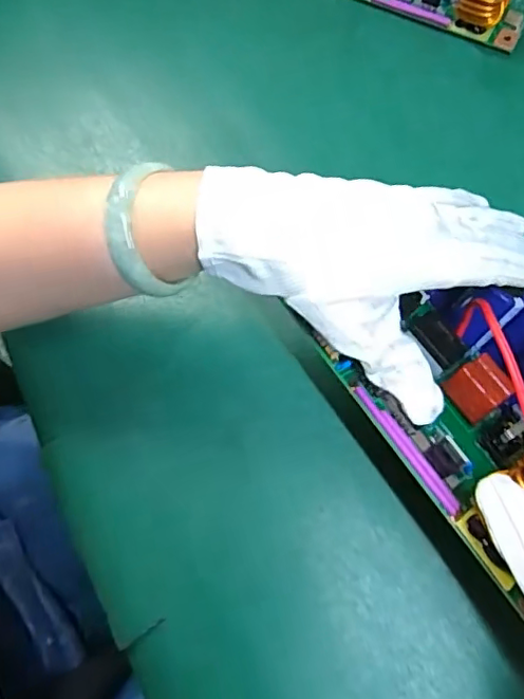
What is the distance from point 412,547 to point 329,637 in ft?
0.210

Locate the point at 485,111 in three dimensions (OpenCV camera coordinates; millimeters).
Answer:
(178, -190, 435)

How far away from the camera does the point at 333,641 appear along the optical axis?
0.348 meters

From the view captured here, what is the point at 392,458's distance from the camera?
1.204 feet

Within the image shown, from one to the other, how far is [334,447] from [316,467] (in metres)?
0.016

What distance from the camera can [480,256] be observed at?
0.903ft

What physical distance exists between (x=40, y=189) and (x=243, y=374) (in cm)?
16.6

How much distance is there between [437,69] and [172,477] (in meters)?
0.366

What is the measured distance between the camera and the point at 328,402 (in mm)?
384

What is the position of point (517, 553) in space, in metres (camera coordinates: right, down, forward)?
(0.102, 0.076, 0.245)

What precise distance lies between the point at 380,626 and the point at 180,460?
14.4 cm

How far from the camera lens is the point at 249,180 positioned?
28.1 cm

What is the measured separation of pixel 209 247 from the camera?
268mm

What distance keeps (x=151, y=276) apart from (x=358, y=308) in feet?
0.342

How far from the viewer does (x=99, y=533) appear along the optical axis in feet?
1.216

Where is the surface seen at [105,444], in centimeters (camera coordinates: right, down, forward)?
(-9.2, 5.2, 38.8)

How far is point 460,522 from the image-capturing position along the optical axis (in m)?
0.285

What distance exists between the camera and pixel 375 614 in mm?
349
